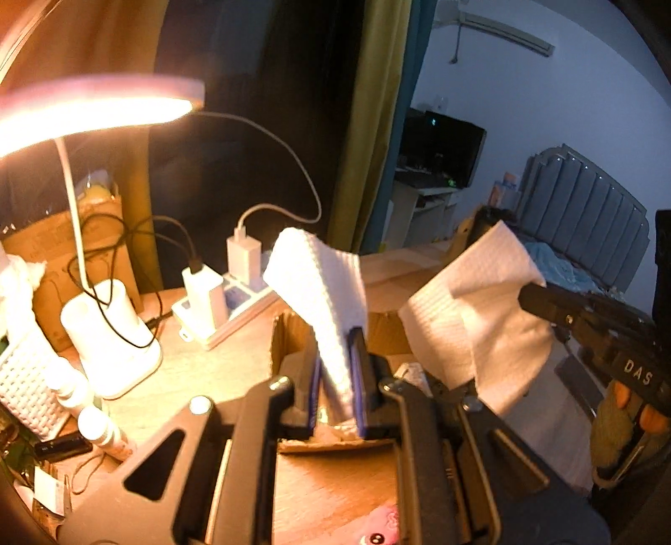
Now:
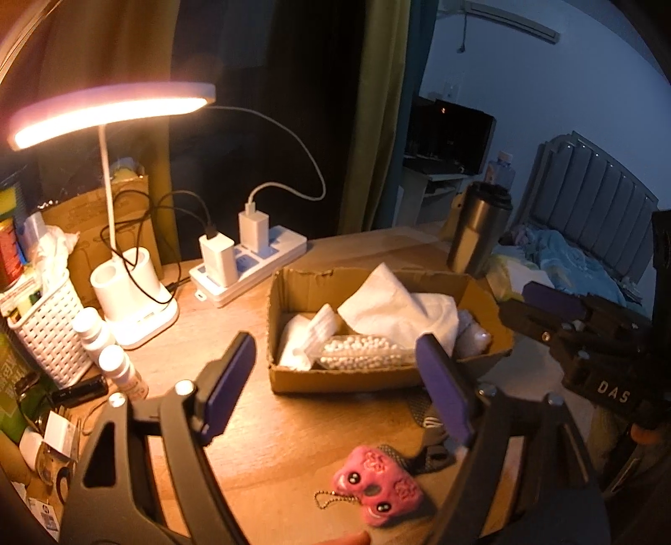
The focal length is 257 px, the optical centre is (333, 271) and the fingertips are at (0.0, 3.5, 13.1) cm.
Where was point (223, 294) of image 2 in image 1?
[212, 336]
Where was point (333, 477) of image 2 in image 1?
[353, 537]
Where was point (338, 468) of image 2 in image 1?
[358, 528]
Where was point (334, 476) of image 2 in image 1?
[354, 535]
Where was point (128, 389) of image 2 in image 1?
[115, 453]
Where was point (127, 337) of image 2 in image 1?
[107, 386]
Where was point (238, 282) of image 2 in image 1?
[228, 322]
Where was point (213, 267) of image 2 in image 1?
[199, 306]
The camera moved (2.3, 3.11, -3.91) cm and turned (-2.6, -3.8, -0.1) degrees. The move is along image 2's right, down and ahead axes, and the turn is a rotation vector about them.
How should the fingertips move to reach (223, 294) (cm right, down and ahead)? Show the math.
Same point in image 1: (212, 336)
Lens distortion: too large to triangulate
Estimated depth ≈ 30.5 cm
Right of the camera ≈ -14.0 cm
Down from the camera ≈ 2.9 cm
Offset = (right, down, depth) - fingertips = (-14.0, 2.9, 30.5) - (0.0, 3.5, 13.1) = (-14.0, -0.6, 17.4) cm
If I closed now, would that point be between the fingertips? no
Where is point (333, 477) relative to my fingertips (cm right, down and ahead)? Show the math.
Same point in image 1: (353, 537)
Lens distortion: too large to triangulate
Estimated depth ≈ 16.2 cm
Right of the camera ≈ 0.0 cm
Down from the camera ≈ 17.1 cm
Offset = (right, down, depth) - fingertips = (0.0, 17.1, 16.2) - (0.0, 3.5, 13.1) = (0.0, 13.6, 3.1) cm
If I closed now, would that point be between the fingertips? no
